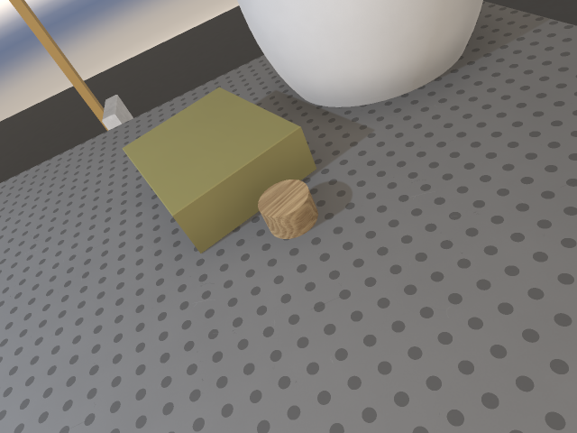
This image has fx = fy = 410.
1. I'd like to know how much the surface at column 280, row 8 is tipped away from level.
roughly 89°
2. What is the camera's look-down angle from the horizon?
roughly 40°
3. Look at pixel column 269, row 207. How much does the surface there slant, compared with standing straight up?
roughly 90°
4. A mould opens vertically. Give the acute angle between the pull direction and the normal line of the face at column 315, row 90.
roughly 69°
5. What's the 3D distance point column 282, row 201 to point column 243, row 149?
roughly 2.2 in
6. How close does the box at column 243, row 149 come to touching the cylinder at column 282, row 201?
roughly 0.5 in
